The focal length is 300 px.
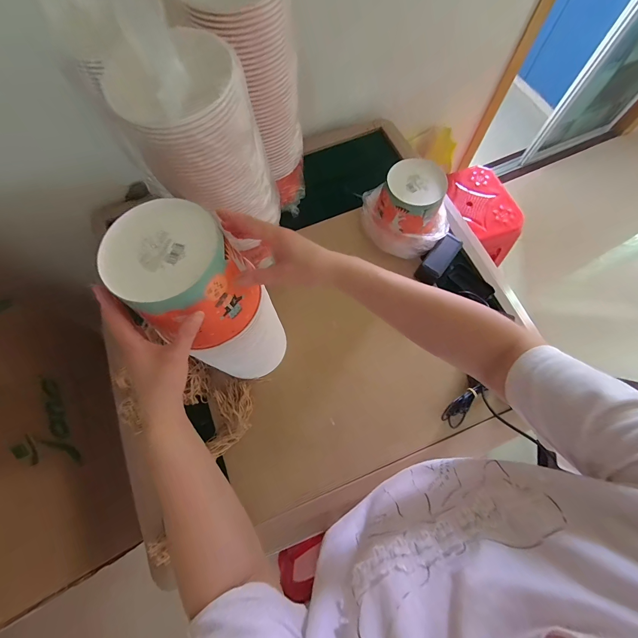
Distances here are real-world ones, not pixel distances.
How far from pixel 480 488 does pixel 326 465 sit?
14.22 inches

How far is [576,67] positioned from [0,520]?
316.3 centimetres

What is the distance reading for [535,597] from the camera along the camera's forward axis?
0.194 metres

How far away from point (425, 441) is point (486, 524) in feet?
1.162

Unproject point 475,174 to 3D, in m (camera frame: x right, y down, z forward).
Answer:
(0.553, -0.510, 1.069)

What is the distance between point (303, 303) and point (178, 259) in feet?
1.192

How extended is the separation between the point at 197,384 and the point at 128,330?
34.6 centimetres

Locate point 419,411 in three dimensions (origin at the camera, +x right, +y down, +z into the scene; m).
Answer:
(0.208, 0.193, 0.631)

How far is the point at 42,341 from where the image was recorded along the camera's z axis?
747 millimetres

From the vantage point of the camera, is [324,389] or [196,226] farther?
[324,389]

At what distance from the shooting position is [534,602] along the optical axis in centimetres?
19.3

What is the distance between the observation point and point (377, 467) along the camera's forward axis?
61.9 centimetres

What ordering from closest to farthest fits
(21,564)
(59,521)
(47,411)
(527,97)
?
(21,564) < (59,521) < (47,411) < (527,97)

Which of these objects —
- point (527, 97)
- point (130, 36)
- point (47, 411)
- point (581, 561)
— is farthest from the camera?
point (527, 97)

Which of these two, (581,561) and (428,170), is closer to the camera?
(581,561)

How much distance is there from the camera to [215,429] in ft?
2.136

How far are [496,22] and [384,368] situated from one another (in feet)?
3.941

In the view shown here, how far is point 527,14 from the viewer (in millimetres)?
944

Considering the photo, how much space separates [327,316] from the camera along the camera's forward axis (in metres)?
0.669

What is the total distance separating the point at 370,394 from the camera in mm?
655

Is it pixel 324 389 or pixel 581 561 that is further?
pixel 324 389

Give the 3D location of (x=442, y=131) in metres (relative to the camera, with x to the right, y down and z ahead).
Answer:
(0.488, -0.742, 1.199)

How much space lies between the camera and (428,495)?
349mm
